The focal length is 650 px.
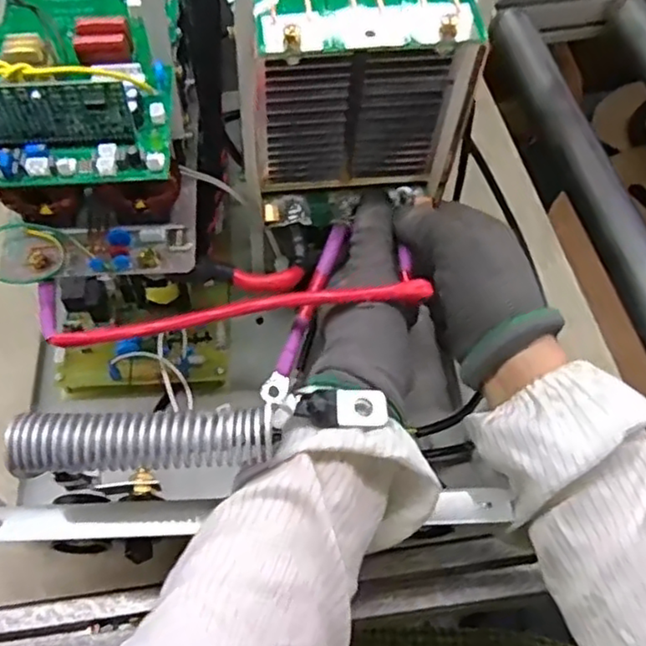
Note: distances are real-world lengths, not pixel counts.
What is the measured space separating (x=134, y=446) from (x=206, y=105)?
223mm

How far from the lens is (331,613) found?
1.030 feet

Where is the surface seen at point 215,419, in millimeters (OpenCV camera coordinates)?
(-58, 51, 338)

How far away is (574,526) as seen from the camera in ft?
1.168

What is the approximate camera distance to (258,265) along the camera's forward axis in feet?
1.730

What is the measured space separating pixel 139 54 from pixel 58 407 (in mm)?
268

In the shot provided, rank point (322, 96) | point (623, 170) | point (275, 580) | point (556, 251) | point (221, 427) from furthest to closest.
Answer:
point (623, 170) > point (556, 251) > point (322, 96) > point (221, 427) > point (275, 580)

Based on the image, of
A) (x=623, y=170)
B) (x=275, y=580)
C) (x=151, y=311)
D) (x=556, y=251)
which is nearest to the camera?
(x=275, y=580)

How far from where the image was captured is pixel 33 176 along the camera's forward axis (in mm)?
309

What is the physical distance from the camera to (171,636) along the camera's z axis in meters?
0.275

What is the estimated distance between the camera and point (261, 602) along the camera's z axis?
288 millimetres

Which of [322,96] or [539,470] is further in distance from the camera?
[322,96]

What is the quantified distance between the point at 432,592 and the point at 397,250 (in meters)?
0.233

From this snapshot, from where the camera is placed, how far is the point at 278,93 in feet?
1.278

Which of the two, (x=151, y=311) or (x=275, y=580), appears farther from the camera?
(x=151, y=311)

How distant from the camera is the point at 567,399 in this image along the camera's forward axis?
36.2 cm

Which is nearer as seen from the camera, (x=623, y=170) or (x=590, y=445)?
(x=590, y=445)

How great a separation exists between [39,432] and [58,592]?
0.163 meters

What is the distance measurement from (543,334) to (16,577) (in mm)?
381

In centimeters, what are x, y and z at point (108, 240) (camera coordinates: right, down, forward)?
(-13.4, -5.1, 39.2)

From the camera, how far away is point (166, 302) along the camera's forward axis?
0.493 meters

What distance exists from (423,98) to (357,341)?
155mm

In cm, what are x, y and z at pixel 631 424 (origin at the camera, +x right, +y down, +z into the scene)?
(15.5, 5.2, 34.6)
